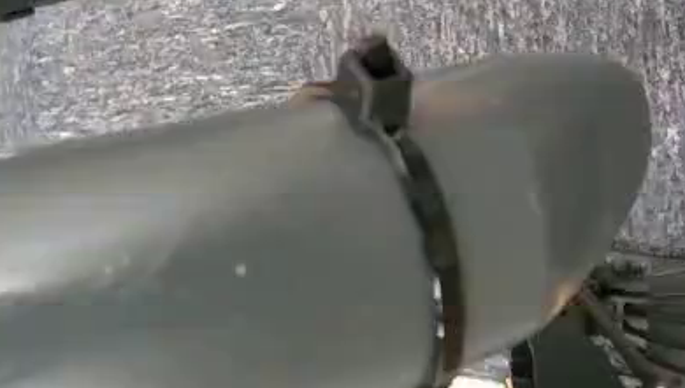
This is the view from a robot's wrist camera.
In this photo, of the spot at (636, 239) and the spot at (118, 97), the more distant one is the spot at (118, 97).
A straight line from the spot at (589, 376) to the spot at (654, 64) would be 11.0 inches long.
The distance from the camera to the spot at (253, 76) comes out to 31.9 inches.
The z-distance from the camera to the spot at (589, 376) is 16.1 inches.
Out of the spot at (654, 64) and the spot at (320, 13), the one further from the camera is the spot at (320, 13).
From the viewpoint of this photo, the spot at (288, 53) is 30.7 inches away.
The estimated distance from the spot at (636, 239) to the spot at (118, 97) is 25.0 inches.
